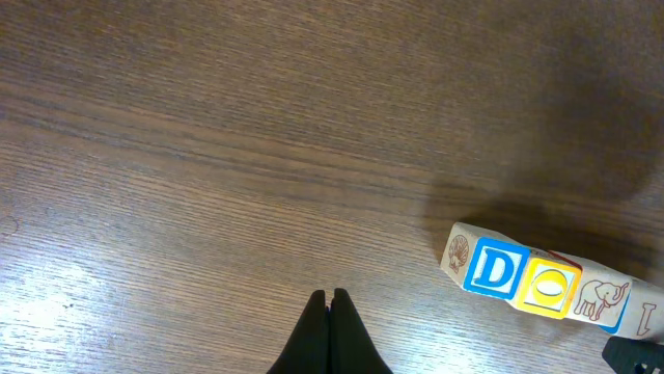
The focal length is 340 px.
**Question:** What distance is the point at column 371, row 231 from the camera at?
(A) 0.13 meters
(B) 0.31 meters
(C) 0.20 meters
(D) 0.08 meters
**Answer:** C

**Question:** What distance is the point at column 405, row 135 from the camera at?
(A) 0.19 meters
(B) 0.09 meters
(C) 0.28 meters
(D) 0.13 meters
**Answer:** A

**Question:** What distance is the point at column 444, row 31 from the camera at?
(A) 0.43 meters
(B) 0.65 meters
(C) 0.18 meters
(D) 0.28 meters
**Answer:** C

